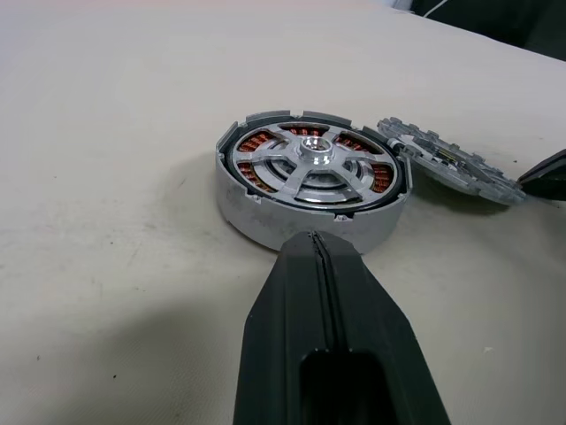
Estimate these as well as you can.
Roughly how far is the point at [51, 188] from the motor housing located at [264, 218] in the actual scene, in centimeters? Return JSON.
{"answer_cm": 10.0}

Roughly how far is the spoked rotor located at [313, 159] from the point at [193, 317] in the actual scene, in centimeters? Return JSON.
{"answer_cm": 8.6}

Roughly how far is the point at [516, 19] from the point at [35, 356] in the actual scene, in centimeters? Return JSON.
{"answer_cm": 111.1}

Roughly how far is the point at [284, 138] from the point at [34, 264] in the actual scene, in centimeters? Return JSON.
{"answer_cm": 11.9}

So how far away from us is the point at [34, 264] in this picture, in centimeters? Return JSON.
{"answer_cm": 12.6}

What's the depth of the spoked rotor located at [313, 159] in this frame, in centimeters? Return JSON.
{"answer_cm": 16.1}

